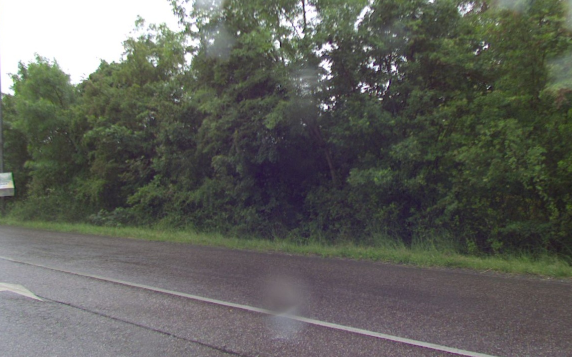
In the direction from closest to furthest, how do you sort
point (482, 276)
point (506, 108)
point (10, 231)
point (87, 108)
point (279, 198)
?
1. point (482, 276)
2. point (506, 108)
3. point (279, 198)
4. point (10, 231)
5. point (87, 108)

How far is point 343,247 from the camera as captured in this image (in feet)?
36.3

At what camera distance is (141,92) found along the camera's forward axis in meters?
19.4

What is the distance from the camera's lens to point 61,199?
790 inches

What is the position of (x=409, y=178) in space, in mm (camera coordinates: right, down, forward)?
(2574, -4, 10618)

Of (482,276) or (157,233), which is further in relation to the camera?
(157,233)

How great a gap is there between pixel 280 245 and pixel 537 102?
256 inches

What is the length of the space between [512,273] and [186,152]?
11164 mm

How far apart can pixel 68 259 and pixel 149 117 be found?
344 inches

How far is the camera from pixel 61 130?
72.4ft

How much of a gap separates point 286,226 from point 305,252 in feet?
12.8

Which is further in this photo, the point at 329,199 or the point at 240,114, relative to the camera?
the point at 240,114

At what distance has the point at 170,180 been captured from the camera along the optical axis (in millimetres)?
16614

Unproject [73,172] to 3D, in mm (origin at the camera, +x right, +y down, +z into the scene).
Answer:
(-10352, -276, 23889)

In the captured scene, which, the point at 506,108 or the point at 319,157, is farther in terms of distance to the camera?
the point at 319,157

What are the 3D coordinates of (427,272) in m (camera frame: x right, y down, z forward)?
(2.52, 1.64, 9.07)

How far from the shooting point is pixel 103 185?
18.5 meters

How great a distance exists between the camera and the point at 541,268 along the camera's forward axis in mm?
8184

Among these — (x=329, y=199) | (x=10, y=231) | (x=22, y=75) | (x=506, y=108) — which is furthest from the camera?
(x=22, y=75)

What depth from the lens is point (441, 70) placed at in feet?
41.0

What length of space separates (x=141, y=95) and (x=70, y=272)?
37.4 ft

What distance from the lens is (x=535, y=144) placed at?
961 cm

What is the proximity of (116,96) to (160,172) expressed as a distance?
3.61m
